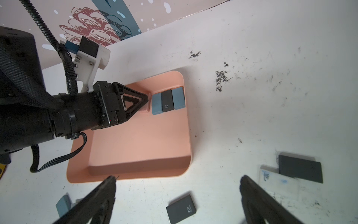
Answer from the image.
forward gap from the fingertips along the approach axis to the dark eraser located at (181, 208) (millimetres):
55
